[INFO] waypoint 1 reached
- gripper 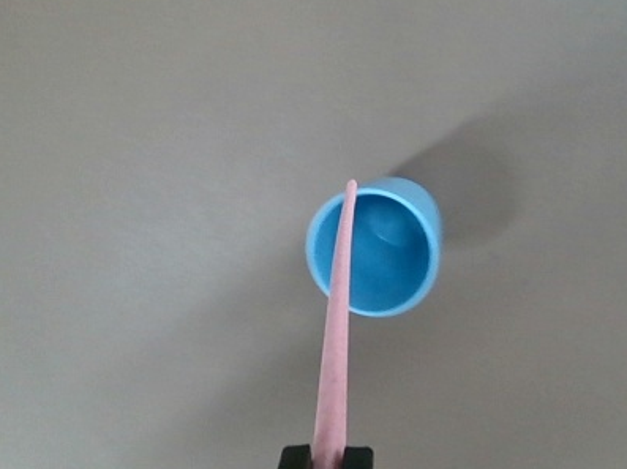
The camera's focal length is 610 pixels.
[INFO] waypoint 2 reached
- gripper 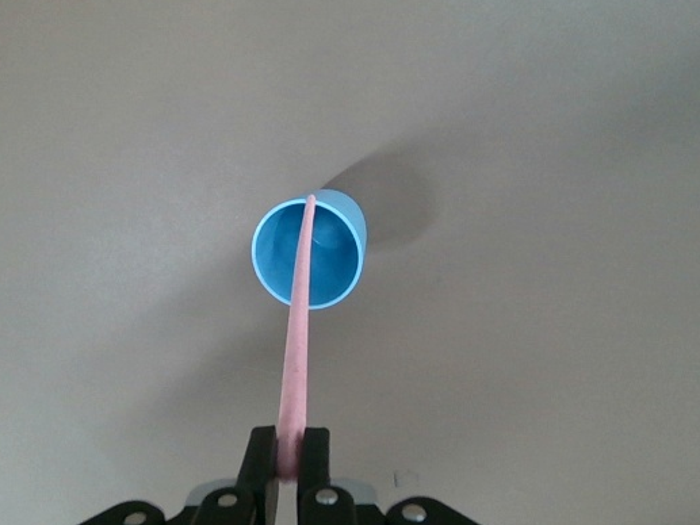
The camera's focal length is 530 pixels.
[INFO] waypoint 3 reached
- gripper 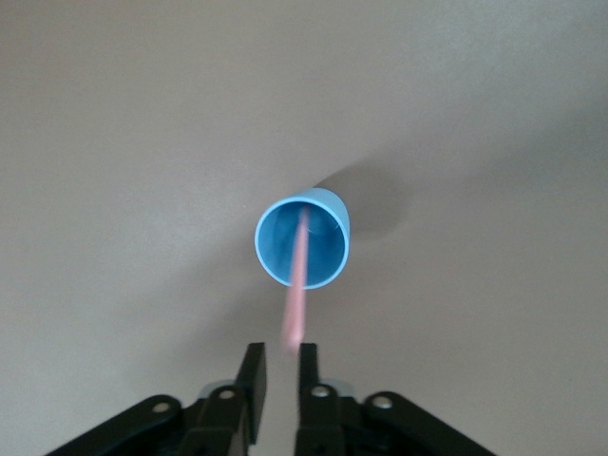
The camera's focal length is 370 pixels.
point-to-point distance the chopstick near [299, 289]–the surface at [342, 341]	0.23 metres
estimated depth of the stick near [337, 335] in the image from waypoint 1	0.20 metres
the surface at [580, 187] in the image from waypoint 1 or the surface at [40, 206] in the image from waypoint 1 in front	The surface at [580, 187] in the image from waypoint 1
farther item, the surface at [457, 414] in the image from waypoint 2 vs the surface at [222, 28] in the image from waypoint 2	The surface at [457, 414] in the image from waypoint 2
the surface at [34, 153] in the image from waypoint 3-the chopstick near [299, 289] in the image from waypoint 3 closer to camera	The chopstick near [299, 289] in the image from waypoint 3
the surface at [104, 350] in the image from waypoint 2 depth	0.53 metres
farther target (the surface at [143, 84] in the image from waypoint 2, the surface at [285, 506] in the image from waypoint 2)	The surface at [285, 506] in the image from waypoint 2
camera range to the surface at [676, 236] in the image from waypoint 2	0.42 metres
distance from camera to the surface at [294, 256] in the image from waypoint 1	0.49 metres
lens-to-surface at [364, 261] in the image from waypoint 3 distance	0.40 metres
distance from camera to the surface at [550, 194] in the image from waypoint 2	0.43 metres
